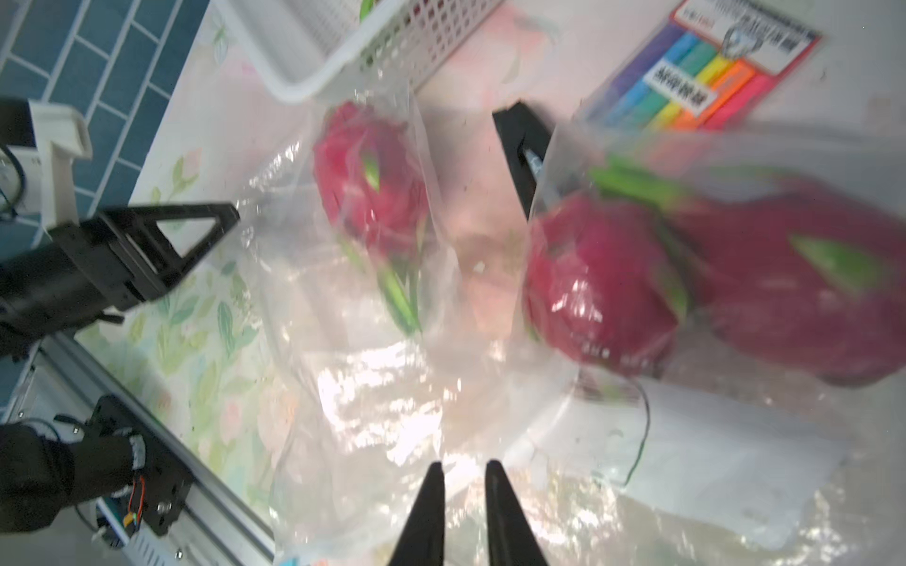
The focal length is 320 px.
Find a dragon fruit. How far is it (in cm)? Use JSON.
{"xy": [605, 301], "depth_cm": 16.4}
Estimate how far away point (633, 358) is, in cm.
16.4
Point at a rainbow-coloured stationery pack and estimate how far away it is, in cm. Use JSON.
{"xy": [725, 50], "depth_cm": 23.7}
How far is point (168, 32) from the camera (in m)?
0.506
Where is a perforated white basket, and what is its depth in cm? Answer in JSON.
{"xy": [347, 45], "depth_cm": 25.0}
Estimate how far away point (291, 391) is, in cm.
33.6
